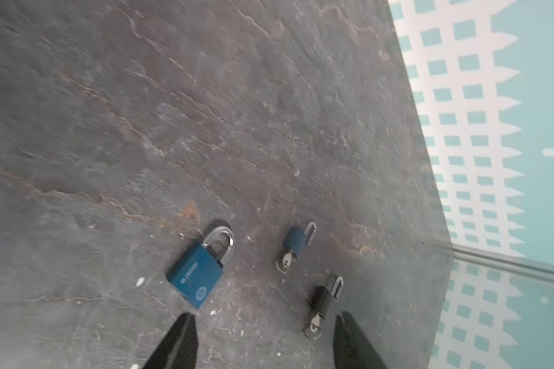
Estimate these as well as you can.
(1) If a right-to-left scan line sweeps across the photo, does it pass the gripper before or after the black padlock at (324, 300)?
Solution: after
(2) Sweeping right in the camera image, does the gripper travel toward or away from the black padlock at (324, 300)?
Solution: toward
